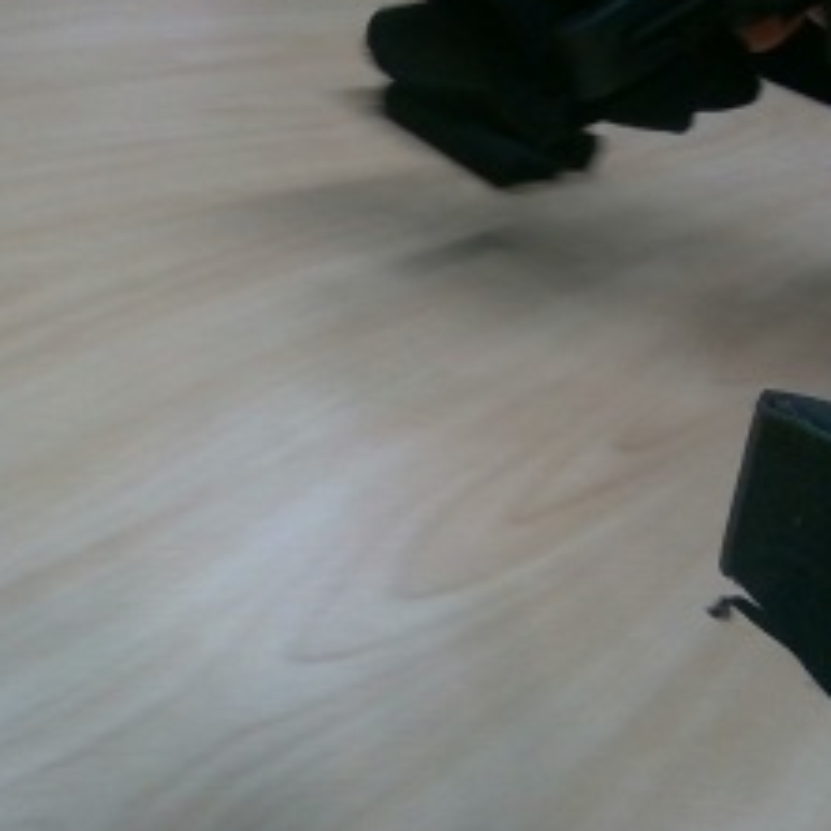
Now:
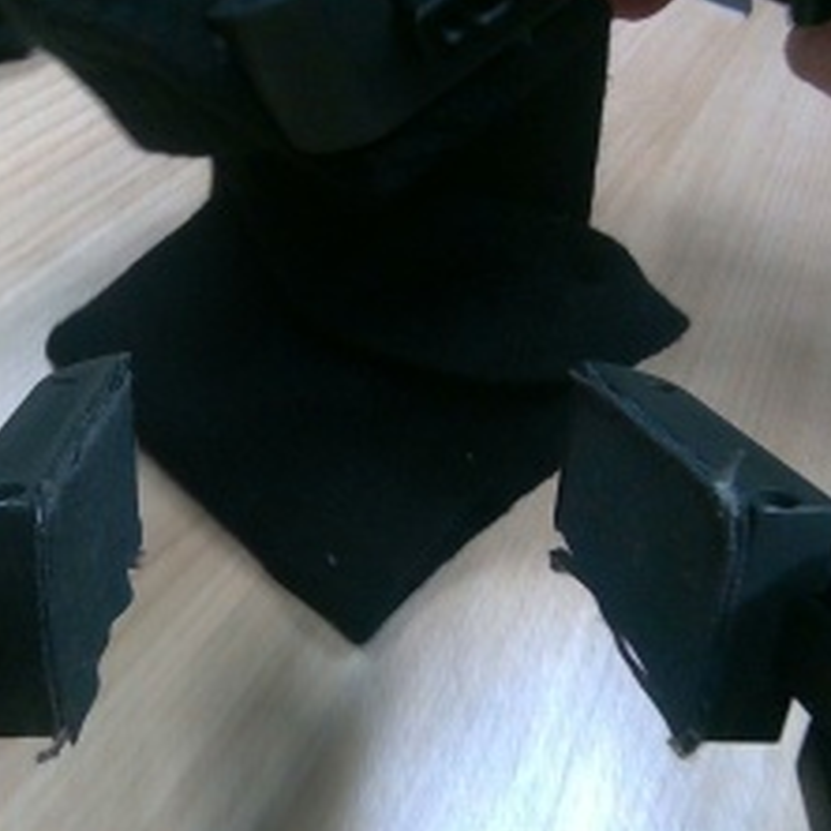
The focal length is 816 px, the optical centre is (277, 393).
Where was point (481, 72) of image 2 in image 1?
moved
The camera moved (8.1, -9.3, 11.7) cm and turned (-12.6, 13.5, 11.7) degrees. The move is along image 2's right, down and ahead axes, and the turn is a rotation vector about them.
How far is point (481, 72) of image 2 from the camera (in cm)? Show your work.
In image 1: it moved, so can't triangulate
Depth ≈ 10.3 cm
